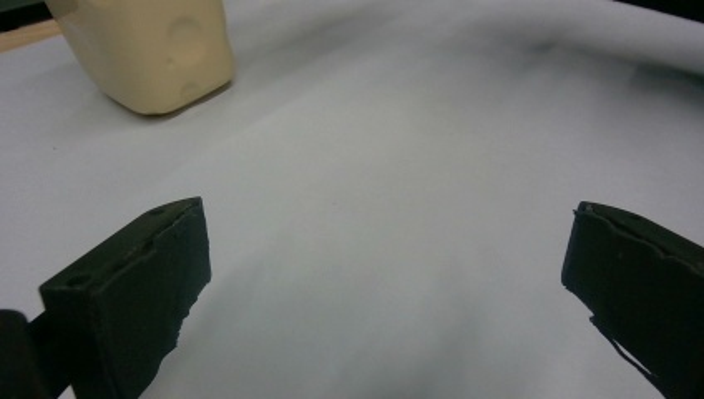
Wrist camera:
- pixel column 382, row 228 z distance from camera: 0.191 metres
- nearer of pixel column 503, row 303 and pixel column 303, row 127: pixel column 503, row 303
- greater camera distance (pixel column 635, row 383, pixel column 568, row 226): pixel column 568, row 226
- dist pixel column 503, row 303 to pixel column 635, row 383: 0.055 metres
